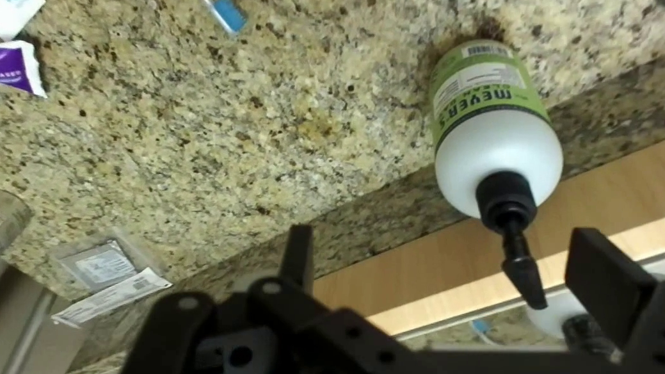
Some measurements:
[request] If I drew a straight line from the soap at x=493, y=142 to the pump at x=509, y=202, how long would it be?
[reply] Approx. 1.2 inches.
[request] If I drew a straight line from pixel x=543, y=132 to pixel x=540, y=192, how long would it be?
[reply] Approx. 1.2 inches.
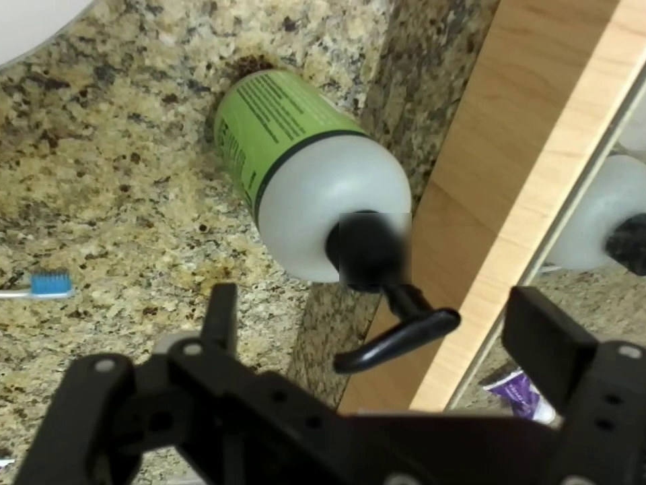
[request] If I drew a straight line from the pump at x=399, y=342 to pixel x=238, y=149, how long would it be?
[reply] Approx. 4.9 inches.
[request] If I drew a straight line from pixel x=604, y=178 to pixel x=566, y=381, how long would it be?
[reply] Approx. 5.6 inches.
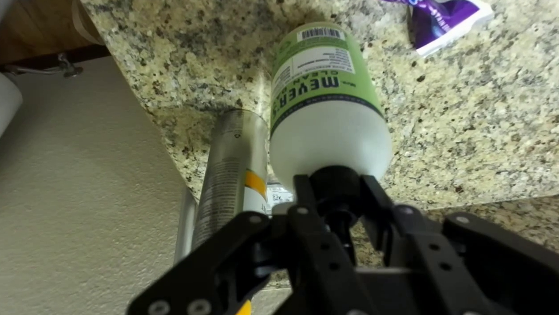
[request] If I drew a straight line from pixel x=192, y=86 to the green soap bottle at x=320, y=64, how long would it be?
[reply] Approx. 5.8 inches.
[request] If I drew a straight line from pixel x=501, y=238 to pixel x=109, y=292, how long would it be?
[reply] Approx. 18.7 inches.
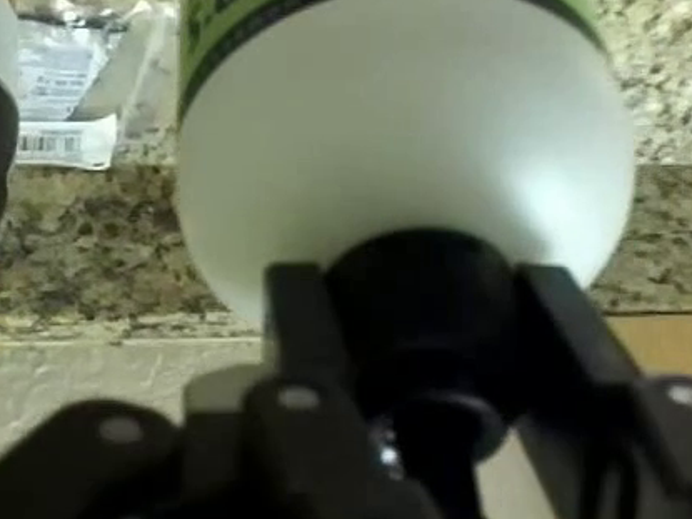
[request] If I drew a straight line from pixel x=444, y=286 to pixel x=661, y=321, how long would it be?
[reply] Approx. 15.7 inches.
[request] If I drew a straight line from pixel x=155, y=331 to pixel x=484, y=197, how long would it be?
[reply] Approx. 13.2 inches.
